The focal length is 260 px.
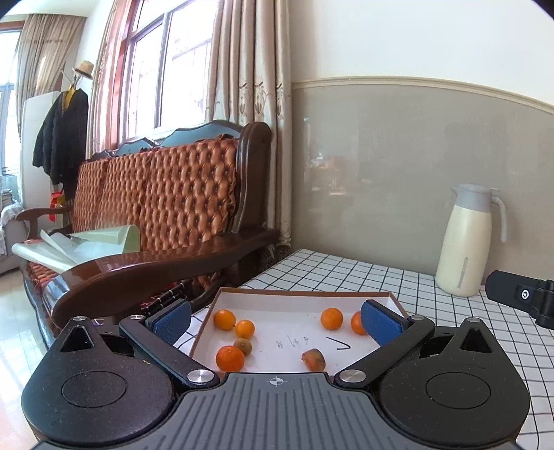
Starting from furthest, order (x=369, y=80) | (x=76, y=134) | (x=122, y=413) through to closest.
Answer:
(x=76, y=134) → (x=369, y=80) → (x=122, y=413)

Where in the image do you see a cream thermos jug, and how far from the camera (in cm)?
(466, 242), 49.2 cm

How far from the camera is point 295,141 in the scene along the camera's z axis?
813mm

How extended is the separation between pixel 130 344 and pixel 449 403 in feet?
0.328

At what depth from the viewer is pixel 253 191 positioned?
76.6cm

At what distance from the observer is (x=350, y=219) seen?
2.560 ft

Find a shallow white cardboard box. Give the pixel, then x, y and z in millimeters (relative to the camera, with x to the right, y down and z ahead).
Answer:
(301, 298), at (46, 110, 473)

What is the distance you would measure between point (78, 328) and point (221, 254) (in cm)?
53.0

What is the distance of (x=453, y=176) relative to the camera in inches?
23.10

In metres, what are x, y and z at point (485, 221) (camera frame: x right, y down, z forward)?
(0.493, -0.041, 0.465)

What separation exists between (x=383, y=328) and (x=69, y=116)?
2.421 m

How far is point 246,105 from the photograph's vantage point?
30.68 inches

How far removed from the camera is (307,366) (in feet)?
1.068

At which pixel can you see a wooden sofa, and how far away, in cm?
(166, 222), 86.1 cm

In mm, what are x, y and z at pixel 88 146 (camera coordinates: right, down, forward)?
(-1437, -709, 1499)

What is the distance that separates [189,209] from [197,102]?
2.446ft

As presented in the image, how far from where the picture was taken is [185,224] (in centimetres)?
81.1

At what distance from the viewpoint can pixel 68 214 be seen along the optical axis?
5.188ft

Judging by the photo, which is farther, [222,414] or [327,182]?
[327,182]

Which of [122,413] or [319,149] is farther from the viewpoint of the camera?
[319,149]
